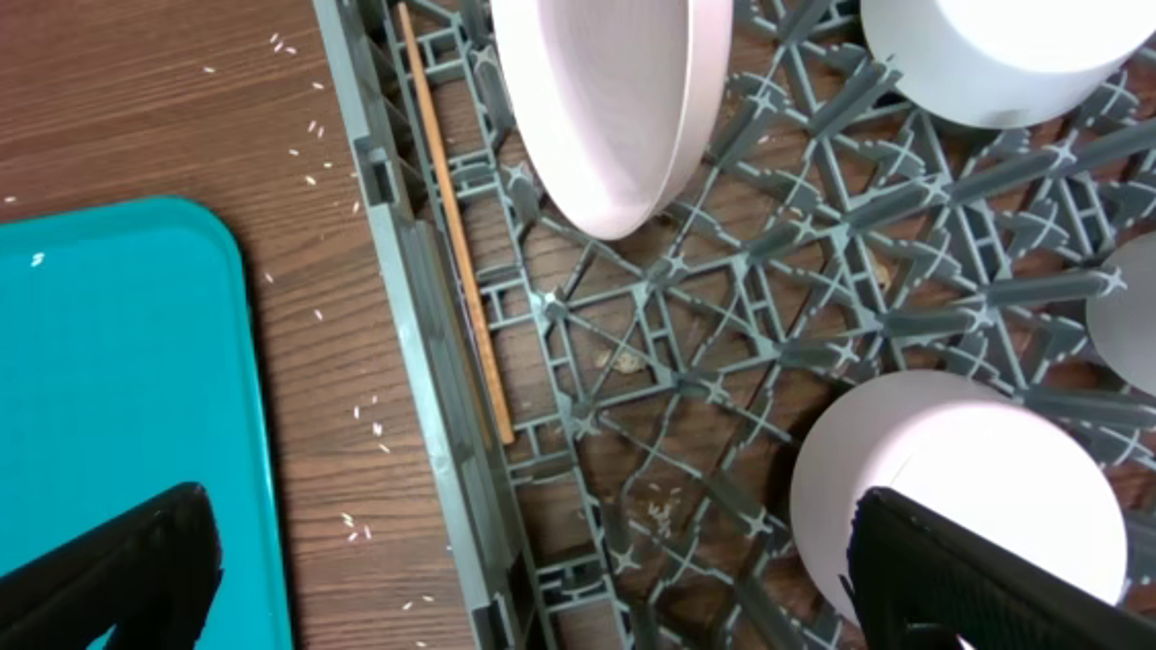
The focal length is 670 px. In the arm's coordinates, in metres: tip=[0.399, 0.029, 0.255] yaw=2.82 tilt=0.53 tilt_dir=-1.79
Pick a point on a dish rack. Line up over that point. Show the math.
Dish rack: at (880, 240)
Where the gripper would land: (561, 393)
Gap right in the image ≈ 0.159 m
Gap up in the image ≈ 0.078 m
Image right, in the arm's axes = (cos(yaw), sin(yaw)) = (cos(2.82), sin(2.82)) = (-0.949, 0.316)
Image up, in the arm's axes = (-sin(yaw), cos(yaw)) = (-0.316, -0.949)
Move = gap right × image right + gap up × image up = 0.159 × (-0.949, 0.316) + 0.078 × (-0.316, -0.949) = (-0.176, -0.024) m
Target = tip + move = (0.399, 0.029) + (-0.176, -0.024) = (0.223, 0.005) m
Distance to move = √((-0.176)² + (-0.024)²) = 0.178 m
Lined up to begin with (within 0.02 m)? 0.178 ≥ 0.02, so no
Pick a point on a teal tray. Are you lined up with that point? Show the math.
Teal tray: at (70, 380)
Where the gripper would land: (561, 393)
Gap right in the image ≈ -0.278 m
Gap up in the image ≈ 0.001 m
Image right, in the arm's axes = (cos(yaw), sin(yaw)) = (cos(2.82), sin(2.82)) = (-0.949, 0.316)
Image up, in the arm's axes = (-sin(yaw), cos(yaw)) = (-0.316, -0.949)
Move = gap right × image right + gap up × image up = -0.278 × (-0.949, 0.316) + 0.001 × (-0.316, -0.949) = (0.264, -0.089) m
Target = tip + move = (0.399, 0.029) + (0.264, -0.089) = (0.663, -0.060) m
Distance to move = √(0.264² + (-0.089)²) = 0.279 m
Lined up (within 0.02 m)? 0.279 ≥ 0.02, so no
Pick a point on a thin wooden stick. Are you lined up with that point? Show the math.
Thin wooden stick: at (402, 11)
Where the gripper would land: (561, 393)
Gap right in the image ≈ -0.087 m
Gap up in the image ≈ 0.203 m
Image right, in the arm's axes = (cos(yaw), sin(yaw)) = (cos(2.82), sin(2.82)) = (-0.949, 0.316)
Image up, in the arm's axes = (-sin(yaw), cos(yaw)) = (-0.316, -0.949)
Move = gap right × image right + gap up × image up = -0.087 × (-0.949, 0.316) + 0.203 × (-0.316, -0.949) = (0.018, -0.220) m
Target = tip + move = (0.399, 0.029) + (0.018, -0.220) = (0.417, -0.191) m
Distance to move = √(0.018² + (-0.220)²) = 0.221 m
Lined up (within 0.02 m)? 0.221 ≥ 0.02, so no
